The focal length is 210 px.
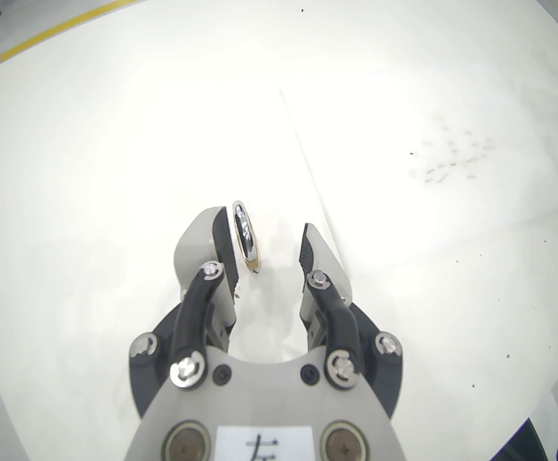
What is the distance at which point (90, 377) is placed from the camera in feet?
0.48

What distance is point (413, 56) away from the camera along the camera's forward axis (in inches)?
8.86

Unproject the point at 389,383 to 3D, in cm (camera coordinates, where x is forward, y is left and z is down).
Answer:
(6.2, -3.7, 4.8)

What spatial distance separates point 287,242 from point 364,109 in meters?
0.16

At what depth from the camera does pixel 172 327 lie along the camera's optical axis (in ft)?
0.25

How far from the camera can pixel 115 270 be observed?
16.2cm

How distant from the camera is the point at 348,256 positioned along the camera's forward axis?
0.18 meters

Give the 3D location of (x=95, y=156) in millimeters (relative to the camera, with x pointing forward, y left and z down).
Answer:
(178, 157, -66)

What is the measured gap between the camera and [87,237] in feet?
0.54

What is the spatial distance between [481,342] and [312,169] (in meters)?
0.22

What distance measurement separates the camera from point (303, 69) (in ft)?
0.69

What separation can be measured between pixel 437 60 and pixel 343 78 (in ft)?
0.44

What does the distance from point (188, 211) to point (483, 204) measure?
0.921 ft

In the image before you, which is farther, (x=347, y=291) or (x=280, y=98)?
(x=280, y=98)

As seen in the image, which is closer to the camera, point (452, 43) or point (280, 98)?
point (280, 98)

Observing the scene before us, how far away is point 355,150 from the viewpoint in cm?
19.4

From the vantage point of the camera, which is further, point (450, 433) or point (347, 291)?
point (450, 433)

